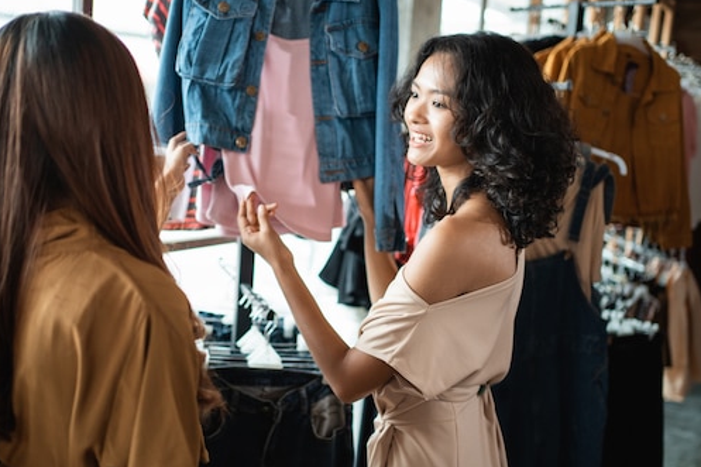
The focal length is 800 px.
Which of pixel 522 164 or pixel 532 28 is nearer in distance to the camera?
pixel 522 164

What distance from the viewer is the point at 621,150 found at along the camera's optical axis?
310 cm

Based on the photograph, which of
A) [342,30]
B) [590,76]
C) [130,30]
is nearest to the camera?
[342,30]

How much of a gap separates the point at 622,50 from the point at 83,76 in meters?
2.52

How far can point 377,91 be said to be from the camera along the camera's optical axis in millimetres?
1886

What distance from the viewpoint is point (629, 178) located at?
10.3 ft

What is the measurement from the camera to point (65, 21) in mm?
985

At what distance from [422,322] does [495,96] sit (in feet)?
1.55

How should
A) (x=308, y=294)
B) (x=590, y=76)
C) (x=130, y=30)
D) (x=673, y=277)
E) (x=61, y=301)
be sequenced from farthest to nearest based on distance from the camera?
1. (x=673, y=277)
2. (x=590, y=76)
3. (x=130, y=30)
4. (x=308, y=294)
5. (x=61, y=301)

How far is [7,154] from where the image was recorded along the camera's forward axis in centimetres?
97

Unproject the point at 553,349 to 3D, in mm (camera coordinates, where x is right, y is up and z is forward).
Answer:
(597, -340, 2361)

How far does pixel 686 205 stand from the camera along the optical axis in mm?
3317

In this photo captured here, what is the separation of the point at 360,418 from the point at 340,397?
641 mm

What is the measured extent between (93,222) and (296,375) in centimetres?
82

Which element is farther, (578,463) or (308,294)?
(578,463)

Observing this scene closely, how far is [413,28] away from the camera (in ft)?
9.67

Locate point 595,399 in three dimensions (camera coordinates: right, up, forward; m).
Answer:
(0.73, -0.50, 2.41)

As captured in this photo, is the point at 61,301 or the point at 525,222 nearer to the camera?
the point at 61,301

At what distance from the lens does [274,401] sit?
1.68 meters

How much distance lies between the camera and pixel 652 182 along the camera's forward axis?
316 cm

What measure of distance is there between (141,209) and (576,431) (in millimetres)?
1796

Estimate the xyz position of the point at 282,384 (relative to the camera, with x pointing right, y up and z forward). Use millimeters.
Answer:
(-145, -324, 1711)

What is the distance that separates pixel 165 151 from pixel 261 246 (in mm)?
395
